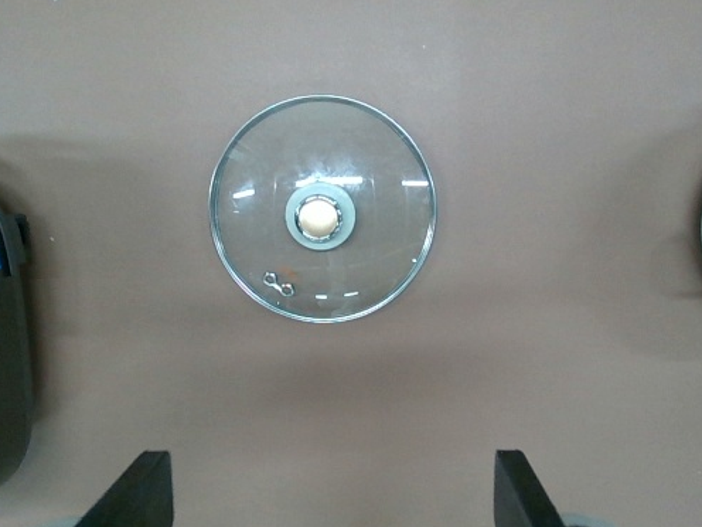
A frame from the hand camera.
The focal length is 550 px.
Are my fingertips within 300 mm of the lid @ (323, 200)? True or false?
false
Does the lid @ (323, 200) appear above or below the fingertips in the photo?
above
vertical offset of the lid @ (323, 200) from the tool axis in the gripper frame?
83 mm up
